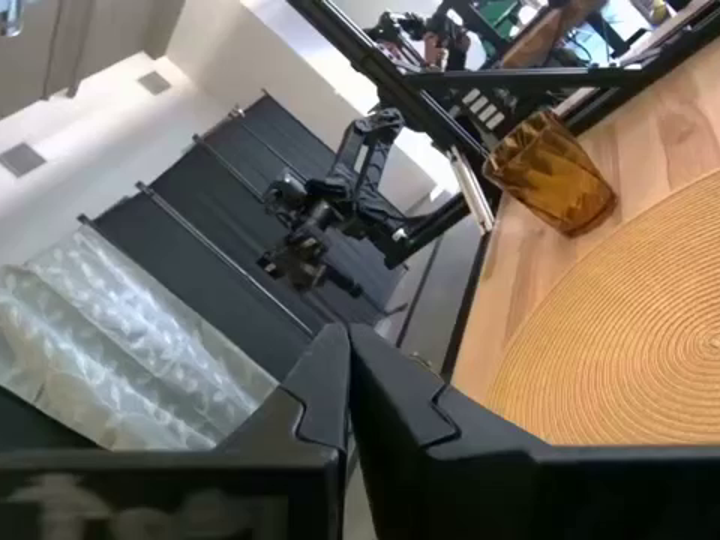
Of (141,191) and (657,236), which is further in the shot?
(141,191)

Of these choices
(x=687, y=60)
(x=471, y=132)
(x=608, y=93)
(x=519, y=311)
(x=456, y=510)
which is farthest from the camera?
(x=471, y=132)

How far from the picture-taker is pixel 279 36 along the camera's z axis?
358.0cm

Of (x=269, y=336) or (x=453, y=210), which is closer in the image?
(x=453, y=210)

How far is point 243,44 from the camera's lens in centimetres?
367.2

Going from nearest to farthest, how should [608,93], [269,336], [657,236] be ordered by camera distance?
[657,236]
[608,93]
[269,336]

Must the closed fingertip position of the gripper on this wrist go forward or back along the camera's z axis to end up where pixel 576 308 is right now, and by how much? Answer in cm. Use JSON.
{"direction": "forward", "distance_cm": 32.7}

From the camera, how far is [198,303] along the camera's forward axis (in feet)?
9.364

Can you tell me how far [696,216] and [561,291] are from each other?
11.9cm

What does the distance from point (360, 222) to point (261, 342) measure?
214.9 cm

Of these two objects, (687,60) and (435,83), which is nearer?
(687,60)

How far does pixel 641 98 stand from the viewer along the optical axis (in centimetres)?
64.1

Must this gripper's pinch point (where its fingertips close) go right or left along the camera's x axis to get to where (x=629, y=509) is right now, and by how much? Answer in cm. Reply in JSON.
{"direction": "right", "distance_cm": 2.0}

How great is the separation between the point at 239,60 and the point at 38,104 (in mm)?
1494

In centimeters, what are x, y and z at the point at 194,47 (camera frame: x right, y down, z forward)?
(-133.3, -179.1, 378.5)

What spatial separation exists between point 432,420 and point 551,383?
0.364 metres

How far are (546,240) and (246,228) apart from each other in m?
2.848

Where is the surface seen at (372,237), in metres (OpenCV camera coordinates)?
(0.022, -0.062, 0.946)

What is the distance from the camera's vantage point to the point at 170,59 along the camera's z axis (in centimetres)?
387.0

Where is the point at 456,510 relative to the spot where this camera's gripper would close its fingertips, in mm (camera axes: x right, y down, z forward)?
(11, 8, -56)

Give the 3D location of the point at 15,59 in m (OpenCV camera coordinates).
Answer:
(-2.108, -1.294, 2.760)

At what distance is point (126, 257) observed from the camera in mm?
2775

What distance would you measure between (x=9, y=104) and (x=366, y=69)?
3282mm

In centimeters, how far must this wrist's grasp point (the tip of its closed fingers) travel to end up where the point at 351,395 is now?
1.8

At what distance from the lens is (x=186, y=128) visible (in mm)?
3586

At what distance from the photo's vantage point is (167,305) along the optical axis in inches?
108.16

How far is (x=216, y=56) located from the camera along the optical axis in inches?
148.52
